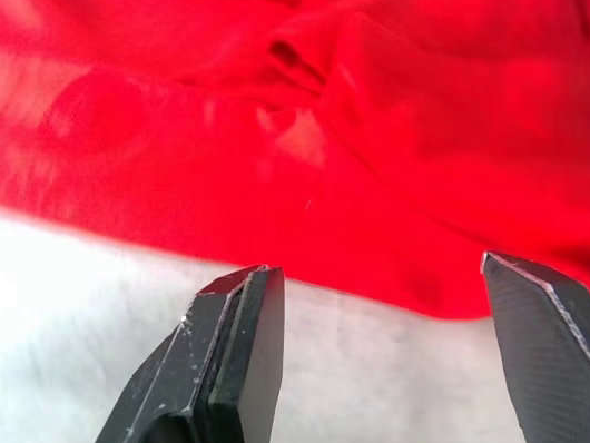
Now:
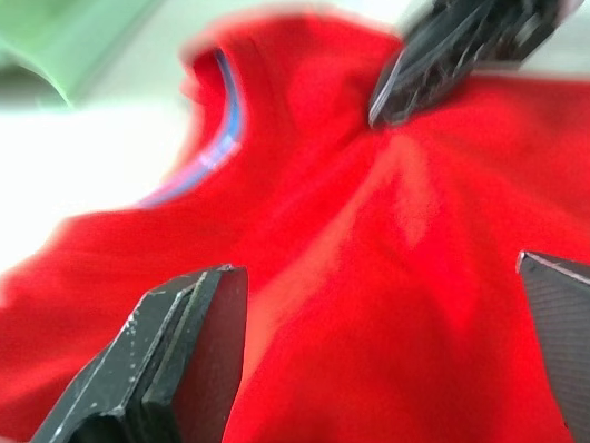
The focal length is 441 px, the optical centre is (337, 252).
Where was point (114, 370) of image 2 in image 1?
on the gripper
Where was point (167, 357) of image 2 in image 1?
on the gripper
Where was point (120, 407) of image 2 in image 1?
on the gripper
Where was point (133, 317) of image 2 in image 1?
on the gripper
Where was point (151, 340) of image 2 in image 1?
on the gripper
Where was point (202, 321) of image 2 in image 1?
on the gripper
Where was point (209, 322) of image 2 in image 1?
on the gripper
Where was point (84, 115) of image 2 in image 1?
out of view
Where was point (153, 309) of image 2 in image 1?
on the gripper
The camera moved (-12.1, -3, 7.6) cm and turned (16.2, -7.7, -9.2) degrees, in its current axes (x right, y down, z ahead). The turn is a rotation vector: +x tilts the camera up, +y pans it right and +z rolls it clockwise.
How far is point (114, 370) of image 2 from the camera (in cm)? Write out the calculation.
Match in image 1: it moves with the camera, so can't triangulate
Depth: about 5.9 cm
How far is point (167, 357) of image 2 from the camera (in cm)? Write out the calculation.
Match in image 1: it moves with the camera, so can't triangulate
Depth: about 6.1 cm
